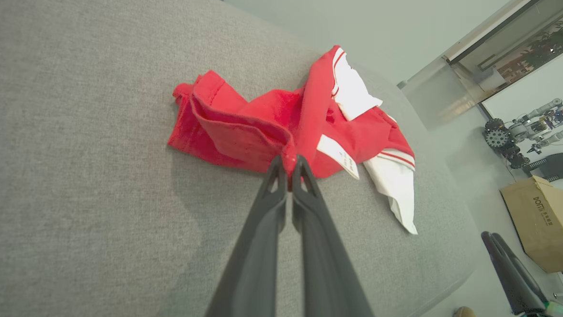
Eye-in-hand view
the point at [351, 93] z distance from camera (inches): 15
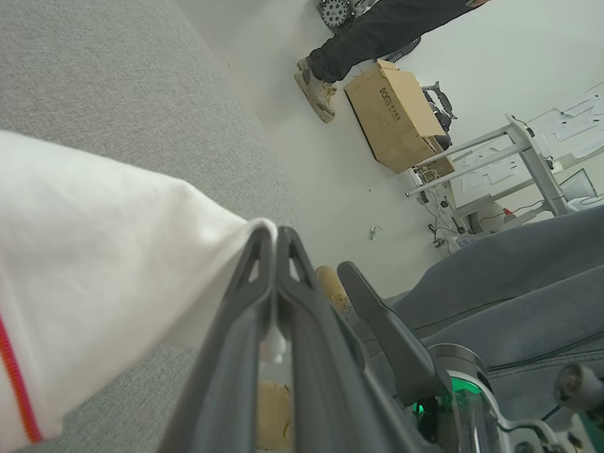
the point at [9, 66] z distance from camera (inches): 7
